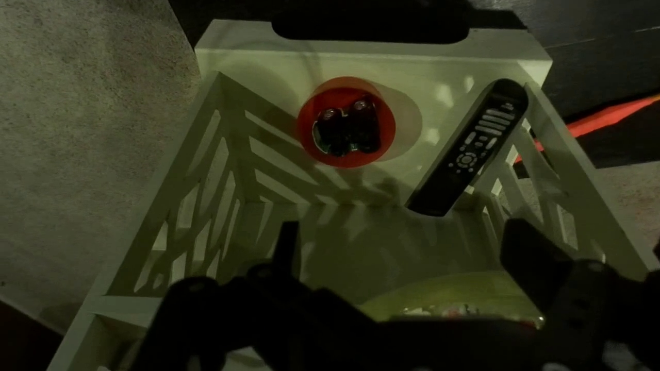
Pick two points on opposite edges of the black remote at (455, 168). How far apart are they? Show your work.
True size ≈ 23.7 cm
Opposite edges: (422, 214), (518, 84)
Size in pixels = √((518 − 422)² + (214 − 84)²) = 162 px
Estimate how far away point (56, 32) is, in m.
0.981
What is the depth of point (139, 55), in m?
1.018
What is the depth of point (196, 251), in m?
0.408
